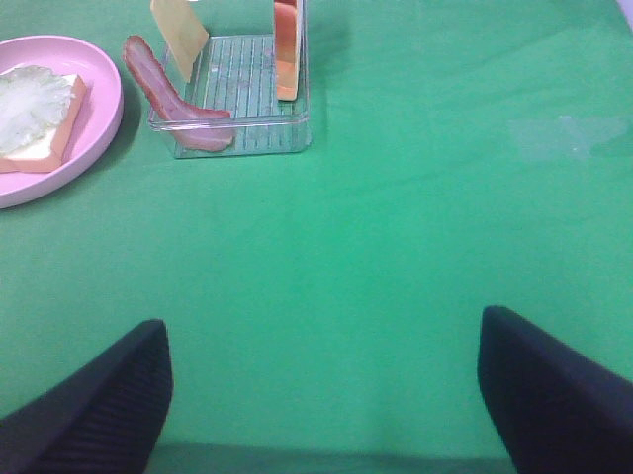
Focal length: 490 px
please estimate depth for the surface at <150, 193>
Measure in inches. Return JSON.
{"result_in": 16.4}
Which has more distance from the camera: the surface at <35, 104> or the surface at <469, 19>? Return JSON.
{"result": "surface at <469, 19>"}
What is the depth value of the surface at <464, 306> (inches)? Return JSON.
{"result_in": 13.7}
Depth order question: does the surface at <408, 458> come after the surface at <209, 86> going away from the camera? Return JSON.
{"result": false}
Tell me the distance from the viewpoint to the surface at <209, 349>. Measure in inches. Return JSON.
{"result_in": 13.4}
